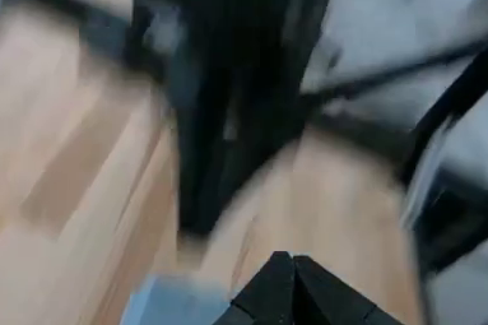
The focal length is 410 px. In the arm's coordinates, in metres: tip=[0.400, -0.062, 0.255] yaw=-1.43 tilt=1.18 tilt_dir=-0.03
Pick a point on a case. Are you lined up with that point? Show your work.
Case: at (163, 319)
Going straight down, the gripper lands: below the image
Error right in the image: about 0.001 m
Error up in the image: about 0.094 m
Image right, in the arm's axes = (cos(yaw), sin(yaw)) = (cos(-1.43), sin(-1.43)) = (0.140, -0.990)
Image up, in the arm's axes = (-sin(yaw), cos(yaw)) = (0.990, 0.140)
Move = error right * image right + error up * image up = 0.001 * (0.140, -0.990) + 0.094 * (0.990, 0.140) = (0.093, 0.012) m
New position = tip + move = (0.400, -0.062) + (0.093, 0.012) = (0.493, -0.050) m
Distance to move = sqrt(0.093^2 + 0.012^2) = 0.094 m
Lined up (within 0.02 m)? 0.094 >= 0.02, so no
